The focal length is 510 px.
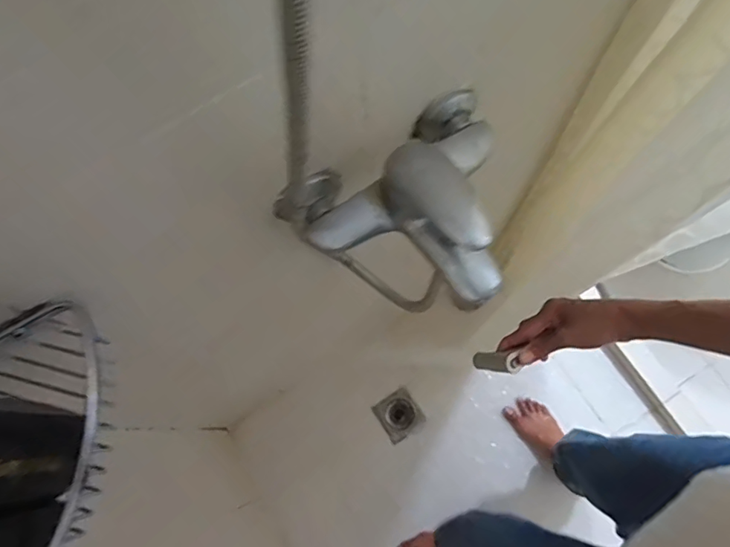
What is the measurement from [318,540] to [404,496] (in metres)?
0.216

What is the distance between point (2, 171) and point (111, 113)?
0.704 feet

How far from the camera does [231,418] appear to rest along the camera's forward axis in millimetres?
1100

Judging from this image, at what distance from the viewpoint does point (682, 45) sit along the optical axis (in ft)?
1.578

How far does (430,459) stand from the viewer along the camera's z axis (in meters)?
1.201

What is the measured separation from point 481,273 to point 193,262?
82.4 centimetres

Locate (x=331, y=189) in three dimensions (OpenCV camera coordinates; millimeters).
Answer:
(-30, -76, 457)

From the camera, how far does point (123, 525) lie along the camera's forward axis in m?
0.777

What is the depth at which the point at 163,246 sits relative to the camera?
3.484ft

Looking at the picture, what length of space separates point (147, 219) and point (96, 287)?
0.547ft

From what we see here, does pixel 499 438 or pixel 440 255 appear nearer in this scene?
pixel 440 255

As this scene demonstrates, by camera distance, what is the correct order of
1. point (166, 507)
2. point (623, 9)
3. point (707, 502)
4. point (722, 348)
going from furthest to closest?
point (166, 507), point (623, 9), point (722, 348), point (707, 502)

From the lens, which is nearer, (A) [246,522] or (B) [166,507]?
(B) [166,507]

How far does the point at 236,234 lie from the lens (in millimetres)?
1120

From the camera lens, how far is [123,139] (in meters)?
0.990

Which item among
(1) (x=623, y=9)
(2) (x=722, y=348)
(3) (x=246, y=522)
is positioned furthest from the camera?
(3) (x=246, y=522)

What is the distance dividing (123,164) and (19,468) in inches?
31.92

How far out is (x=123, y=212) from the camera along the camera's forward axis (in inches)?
40.02

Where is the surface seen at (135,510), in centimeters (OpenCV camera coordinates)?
(-36.6, 37.9, 80.7)

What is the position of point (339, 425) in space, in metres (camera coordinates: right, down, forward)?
(-0.060, 0.358, 1.189)

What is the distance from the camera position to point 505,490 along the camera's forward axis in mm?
1172

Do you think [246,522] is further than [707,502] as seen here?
Yes

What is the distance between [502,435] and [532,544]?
597 millimetres
